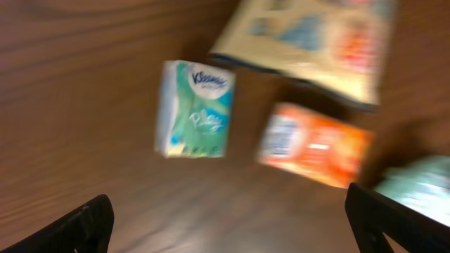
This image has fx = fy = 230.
Say someone nudges the snack bag at pixel column 314, row 147 straight away from the middle of the picture. Would it slide right or left?
a. right
b. left
-> a
Which way should the gripper drift, right or left, to bump into the snack bag at pixel column 314, row 147?
a. left
b. right
-> b
